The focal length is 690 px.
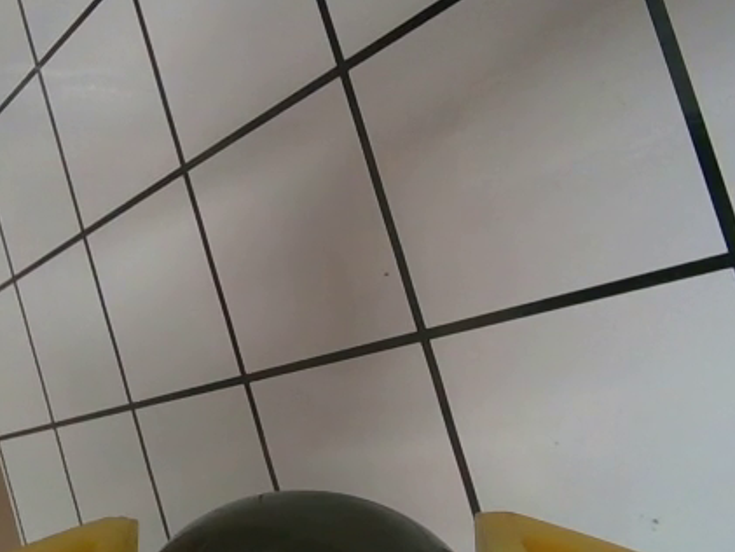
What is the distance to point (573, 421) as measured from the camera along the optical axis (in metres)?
0.218

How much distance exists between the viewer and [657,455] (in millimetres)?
204

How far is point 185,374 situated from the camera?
0.334 metres

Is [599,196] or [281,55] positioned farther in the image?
[281,55]

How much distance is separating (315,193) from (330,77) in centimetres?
4.3

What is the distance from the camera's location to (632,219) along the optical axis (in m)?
0.200

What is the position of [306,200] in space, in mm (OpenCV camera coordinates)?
(-24, -30, 271)

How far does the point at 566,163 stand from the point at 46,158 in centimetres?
30.6

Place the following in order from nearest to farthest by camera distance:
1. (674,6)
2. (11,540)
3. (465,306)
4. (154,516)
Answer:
(674,6)
(465,306)
(154,516)
(11,540)

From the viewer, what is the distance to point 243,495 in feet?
1.050

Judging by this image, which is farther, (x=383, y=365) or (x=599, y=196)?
(x=383, y=365)

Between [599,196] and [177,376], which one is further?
[177,376]

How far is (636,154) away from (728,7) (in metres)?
0.040

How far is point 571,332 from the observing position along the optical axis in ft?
0.703

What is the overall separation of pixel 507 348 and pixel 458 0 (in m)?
0.111

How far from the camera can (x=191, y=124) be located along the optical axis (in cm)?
30.6

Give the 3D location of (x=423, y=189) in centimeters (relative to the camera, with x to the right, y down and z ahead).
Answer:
(1.8, -2.9, 23.8)

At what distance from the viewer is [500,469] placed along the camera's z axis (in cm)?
23.5

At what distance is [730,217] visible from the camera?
18.5 cm

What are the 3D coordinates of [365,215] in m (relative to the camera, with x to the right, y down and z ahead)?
(-0.001, -0.022, 0.254)

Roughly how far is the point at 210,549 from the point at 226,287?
0.228 m

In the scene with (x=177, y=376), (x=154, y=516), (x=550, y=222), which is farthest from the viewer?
(x=154, y=516)

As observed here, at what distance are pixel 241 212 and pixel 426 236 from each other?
0.303ft
